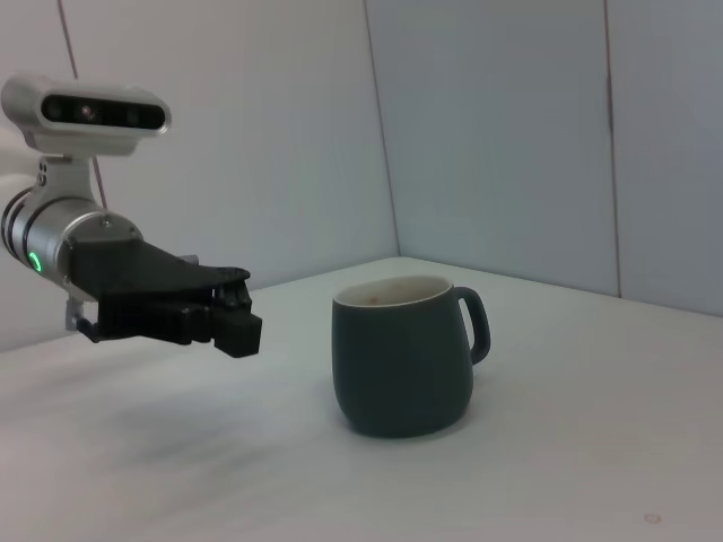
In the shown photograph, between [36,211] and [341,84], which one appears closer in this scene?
[36,211]

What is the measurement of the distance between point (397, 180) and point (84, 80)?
41.2 centimetres

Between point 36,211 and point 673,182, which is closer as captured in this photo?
point 36,211

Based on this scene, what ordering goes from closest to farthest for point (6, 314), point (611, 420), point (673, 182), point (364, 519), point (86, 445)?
point (364, 519) → point (611, 420) → point (86, 445) → point (673, 182) → point (6, 314)

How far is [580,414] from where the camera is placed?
432 millimetres

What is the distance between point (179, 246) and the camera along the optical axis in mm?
843

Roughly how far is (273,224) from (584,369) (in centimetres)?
50.9

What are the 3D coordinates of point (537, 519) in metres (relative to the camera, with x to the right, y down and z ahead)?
(0.081, 0.119, 0.332)

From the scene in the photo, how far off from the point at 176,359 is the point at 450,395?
31.3 centimetres

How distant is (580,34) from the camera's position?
0.63 meters

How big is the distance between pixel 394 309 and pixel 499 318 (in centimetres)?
24.6

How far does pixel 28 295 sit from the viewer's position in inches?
30.29

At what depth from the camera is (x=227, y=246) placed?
0.87m

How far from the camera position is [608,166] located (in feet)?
2.08

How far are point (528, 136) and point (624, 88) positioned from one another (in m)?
0.13

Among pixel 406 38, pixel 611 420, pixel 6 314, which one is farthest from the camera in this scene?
pixel 406 38

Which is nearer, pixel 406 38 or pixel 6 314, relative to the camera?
pixel 6 314

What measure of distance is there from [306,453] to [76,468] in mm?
154

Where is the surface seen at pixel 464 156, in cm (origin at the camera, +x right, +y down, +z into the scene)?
(11.4, -13.8, 81.4)

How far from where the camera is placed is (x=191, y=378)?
1.921 ft

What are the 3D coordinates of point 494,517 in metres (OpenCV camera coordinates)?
(0.061, 0.120, 0.338)

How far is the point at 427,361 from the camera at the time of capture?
42.4cm

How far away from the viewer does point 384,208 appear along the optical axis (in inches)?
38.56
